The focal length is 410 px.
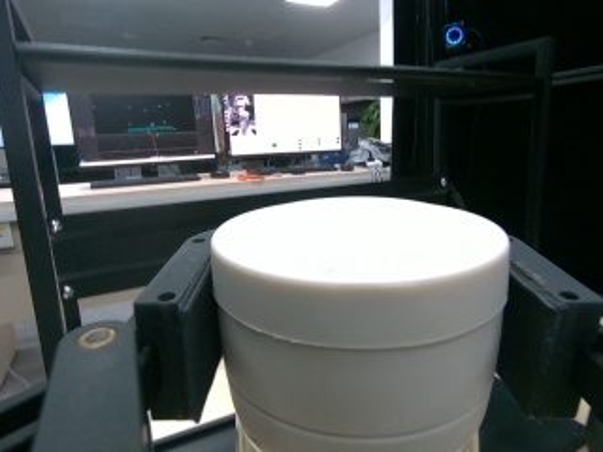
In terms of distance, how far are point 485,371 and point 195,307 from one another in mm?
54

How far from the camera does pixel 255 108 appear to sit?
81.97 inches

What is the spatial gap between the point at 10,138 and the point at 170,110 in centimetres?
189.6

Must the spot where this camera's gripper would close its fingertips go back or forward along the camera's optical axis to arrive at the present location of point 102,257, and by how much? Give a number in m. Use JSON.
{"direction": "forward", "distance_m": 0.167}

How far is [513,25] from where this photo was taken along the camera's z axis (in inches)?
47.72

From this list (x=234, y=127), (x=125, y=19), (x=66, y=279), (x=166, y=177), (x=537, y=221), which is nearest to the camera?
(x=66, y=279)

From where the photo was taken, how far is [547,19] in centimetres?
113.3

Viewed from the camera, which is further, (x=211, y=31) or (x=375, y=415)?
(x=211, y=31)

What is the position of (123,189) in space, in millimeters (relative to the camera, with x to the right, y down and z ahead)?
(-660, -137, 1533)

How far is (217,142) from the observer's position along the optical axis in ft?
6.992

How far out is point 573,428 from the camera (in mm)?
321

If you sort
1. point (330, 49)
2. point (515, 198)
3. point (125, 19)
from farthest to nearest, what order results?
point (330, 49), point (125, 19), point (515, 198)

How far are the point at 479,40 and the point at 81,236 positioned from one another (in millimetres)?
1392

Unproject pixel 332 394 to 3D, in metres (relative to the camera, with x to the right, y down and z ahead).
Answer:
(0.005, 0.027, 0.064)

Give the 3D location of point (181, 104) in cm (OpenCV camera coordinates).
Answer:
(-57.7, -58.9, 199.1)

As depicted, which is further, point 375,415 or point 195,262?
point 195,262

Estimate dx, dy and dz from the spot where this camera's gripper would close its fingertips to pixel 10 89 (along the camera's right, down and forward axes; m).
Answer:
(-0.155, -0.073, 0.088)

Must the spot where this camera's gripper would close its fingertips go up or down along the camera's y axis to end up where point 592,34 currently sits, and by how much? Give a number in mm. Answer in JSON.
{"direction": "up", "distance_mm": 512}

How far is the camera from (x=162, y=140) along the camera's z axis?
194.1cm

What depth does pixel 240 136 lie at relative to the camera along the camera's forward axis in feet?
6.796

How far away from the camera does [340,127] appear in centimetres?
206.8

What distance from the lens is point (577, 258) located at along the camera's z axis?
117.0 cm

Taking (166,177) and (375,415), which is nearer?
(375,415)

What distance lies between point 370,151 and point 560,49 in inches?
39.74

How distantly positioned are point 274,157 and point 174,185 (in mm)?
663

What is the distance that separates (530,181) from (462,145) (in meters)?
1.180

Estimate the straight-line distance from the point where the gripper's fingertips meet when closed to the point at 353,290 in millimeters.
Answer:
53
